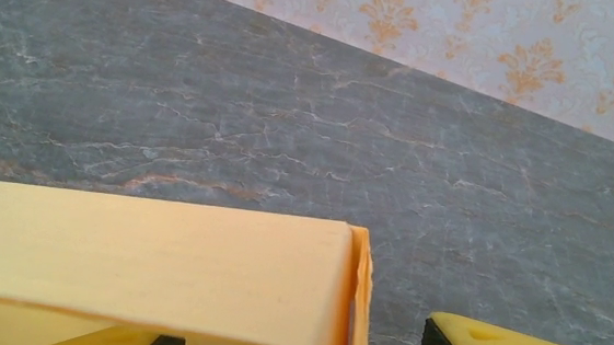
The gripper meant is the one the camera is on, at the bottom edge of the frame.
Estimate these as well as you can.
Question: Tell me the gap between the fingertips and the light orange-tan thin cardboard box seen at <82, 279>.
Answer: 4.6 cm.

